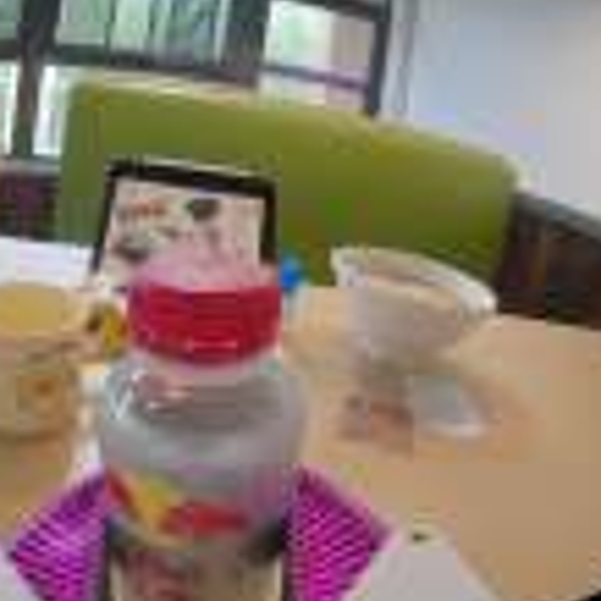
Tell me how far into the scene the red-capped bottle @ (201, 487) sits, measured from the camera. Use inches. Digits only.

3.7

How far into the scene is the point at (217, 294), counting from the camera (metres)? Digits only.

0.089

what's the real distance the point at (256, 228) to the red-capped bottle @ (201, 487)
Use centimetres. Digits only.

60.1

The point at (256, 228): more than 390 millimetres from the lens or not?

Yes.

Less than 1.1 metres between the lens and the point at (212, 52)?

No.

